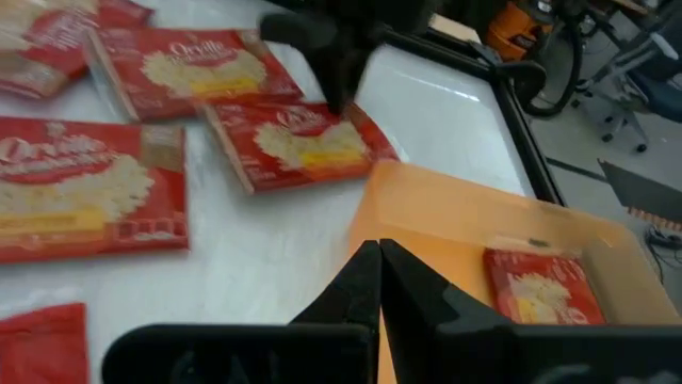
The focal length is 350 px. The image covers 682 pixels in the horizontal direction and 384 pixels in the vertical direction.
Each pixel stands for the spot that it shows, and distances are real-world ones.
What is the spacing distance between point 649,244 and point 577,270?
2288 mm

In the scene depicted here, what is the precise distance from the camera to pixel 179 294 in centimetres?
21.5

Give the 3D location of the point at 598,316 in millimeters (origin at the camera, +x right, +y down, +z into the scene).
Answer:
(221, 106, 294)

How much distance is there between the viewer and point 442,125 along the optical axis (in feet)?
1.401

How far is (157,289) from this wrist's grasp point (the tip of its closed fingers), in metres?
0.168

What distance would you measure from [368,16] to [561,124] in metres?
2.785

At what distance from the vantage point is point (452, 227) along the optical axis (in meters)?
0.302

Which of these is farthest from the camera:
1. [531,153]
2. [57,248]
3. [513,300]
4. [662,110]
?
[662,110]

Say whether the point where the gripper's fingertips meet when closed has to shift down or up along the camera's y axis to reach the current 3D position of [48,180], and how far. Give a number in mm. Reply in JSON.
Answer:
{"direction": "up", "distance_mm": 26}

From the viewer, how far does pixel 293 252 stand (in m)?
0.259

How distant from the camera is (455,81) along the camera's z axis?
50.1cm

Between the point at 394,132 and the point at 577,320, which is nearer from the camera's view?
the point at 577,320

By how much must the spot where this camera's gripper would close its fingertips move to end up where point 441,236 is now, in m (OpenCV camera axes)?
(0.079, 0.020, 0.202)

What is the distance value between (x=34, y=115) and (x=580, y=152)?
9.353 feet

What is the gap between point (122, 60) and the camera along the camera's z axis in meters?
0.283

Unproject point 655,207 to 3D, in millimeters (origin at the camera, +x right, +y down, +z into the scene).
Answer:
(2078, 91, 2257)

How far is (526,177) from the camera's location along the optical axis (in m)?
0.424

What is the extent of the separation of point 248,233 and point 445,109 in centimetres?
31.7

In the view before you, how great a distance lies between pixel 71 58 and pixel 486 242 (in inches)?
15.15

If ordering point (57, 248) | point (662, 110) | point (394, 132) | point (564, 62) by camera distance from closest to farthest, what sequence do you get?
point (57, 248)
point (394, 132)
point (662, 110)
point (564, 62)

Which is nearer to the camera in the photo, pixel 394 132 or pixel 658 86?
pixel 394 132

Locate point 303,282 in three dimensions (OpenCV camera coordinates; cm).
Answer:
(-2.8, 6.4, 24.8)

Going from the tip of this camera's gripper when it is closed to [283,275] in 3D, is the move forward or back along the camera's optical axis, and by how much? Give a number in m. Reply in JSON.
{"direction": "forward", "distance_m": 0.137}

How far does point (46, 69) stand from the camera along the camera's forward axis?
25.5cm

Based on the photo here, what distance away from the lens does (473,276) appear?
0.300 m

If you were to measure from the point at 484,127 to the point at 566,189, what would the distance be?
191.6cm
